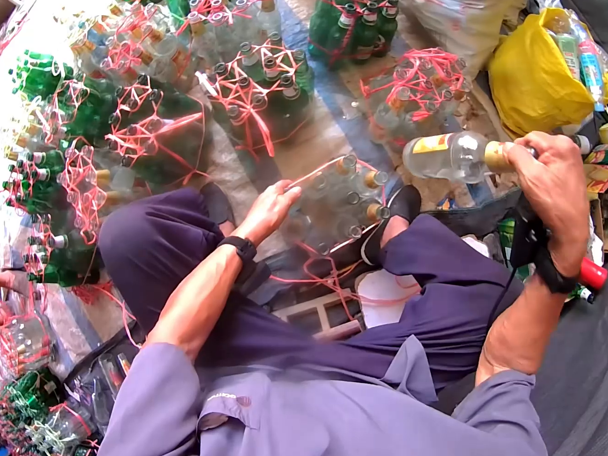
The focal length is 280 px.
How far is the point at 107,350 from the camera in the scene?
30.45 inches

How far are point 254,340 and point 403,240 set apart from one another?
38.9cm

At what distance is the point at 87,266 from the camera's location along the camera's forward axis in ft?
2.29

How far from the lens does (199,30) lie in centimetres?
53.9

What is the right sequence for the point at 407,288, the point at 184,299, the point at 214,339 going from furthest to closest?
the point at 407,288 > the point at 214,339 > the point at 184,299

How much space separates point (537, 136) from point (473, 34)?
2.282 feet

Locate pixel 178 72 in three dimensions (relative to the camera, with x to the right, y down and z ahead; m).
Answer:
(-0.361, -0.447, 0.669)

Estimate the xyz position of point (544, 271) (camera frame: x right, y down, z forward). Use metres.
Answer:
(0.247, 0.046, 0.210)

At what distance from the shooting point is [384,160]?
0.78m

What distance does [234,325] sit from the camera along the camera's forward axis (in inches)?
17.01

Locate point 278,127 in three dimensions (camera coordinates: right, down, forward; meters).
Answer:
(-0.065, -0.254, 0.684)

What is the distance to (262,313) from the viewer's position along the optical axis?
18.27 inches

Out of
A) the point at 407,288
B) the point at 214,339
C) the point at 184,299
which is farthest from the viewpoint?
the point at 407,288

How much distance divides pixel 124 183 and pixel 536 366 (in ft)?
3.06

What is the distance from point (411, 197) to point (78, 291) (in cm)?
116.7

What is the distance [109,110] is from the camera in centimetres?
59.3

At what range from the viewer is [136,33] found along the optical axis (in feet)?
1.72

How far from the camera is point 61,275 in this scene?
2.065 feet

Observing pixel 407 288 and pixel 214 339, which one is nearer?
pixel 214 339

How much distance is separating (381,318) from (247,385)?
0.56 m

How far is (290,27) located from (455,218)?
0.79 metres
